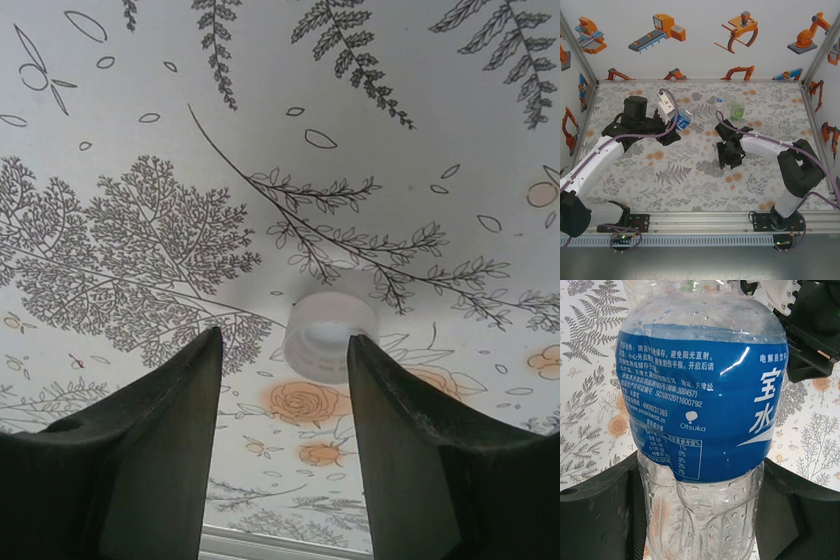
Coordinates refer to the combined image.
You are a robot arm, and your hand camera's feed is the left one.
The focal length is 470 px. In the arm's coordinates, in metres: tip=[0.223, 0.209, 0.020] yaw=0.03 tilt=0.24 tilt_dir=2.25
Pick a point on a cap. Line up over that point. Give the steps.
Cap: pixel (332, 334)
Where the gripper would land: (286, 332)
Error right in the image ≈ 0.015 m
Error up in the image ≈ 0.001 m
Image right, in the arm's axes = (cos(yaw), sin(yaw)) = (cos(0.03), sin(0.03)) = (1.000, 0.030)
Image up, in the arm's axes = (-sin(yaw), cos(yaw)) = (-0.030, 1.000)
Move = error right × image right + error up × image up = 0.015 × (1.000, 0.030) + 0.001 × (-0.030, 1.000) = (0.015, 0.001) m
Goal = tip + move = (0.223, 0.209) + (0.015, 0.001) = (0.238, 0.210) m
Length of the move = √(0.015² + 0.001²) = 0.015 m
Lined up before moving (within 0.02 m)? 0.015 < 0.02, so yes
